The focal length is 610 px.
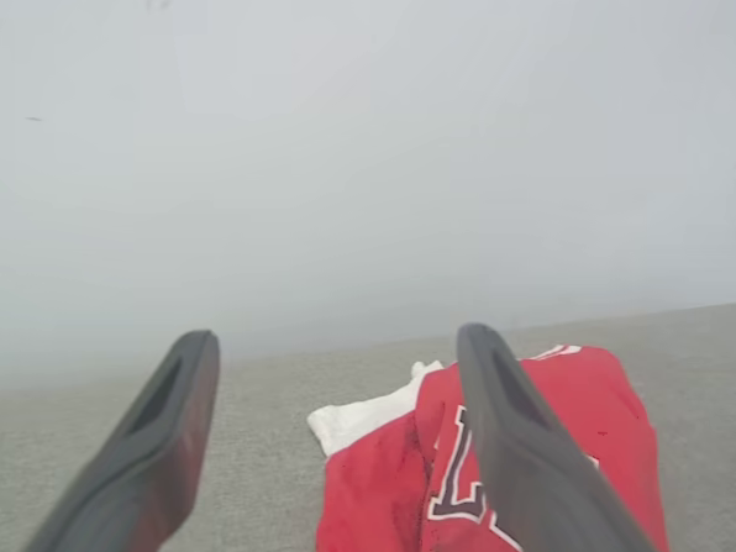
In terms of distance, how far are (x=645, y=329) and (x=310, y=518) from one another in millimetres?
380

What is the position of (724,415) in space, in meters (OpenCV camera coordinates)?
(0.250, 0.098, 0.416)

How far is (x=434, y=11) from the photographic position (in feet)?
1.860

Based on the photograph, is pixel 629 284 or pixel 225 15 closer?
pixel 225 15

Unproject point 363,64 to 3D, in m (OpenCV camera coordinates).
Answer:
(-0.004, -0.194, 0.566)

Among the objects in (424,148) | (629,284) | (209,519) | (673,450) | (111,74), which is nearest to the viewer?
(209,519)

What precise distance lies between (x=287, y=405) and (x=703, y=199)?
630 mm

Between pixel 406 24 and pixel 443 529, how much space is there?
456mm

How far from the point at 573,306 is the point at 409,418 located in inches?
19.52

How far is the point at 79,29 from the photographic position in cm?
48.3

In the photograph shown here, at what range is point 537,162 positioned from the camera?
0.668 m

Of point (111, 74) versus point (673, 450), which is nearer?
point (673, 450)

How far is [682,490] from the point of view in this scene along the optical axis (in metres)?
0.342

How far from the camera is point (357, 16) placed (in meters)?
0.548

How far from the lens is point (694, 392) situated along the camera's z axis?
0.442 meters

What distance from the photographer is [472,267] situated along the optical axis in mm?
695

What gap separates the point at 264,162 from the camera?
572 millimetres

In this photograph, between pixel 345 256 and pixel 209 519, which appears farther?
pixel 345 256

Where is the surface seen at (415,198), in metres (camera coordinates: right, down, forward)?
(0.050, -0.081, 0.637)

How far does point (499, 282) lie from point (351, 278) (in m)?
0.186

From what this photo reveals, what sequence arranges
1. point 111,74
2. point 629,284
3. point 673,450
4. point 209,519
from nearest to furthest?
point 209,519
point 673,450
point 111,74
point 629,284

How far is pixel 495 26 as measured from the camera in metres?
0.592

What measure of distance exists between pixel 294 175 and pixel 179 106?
0.120 metres
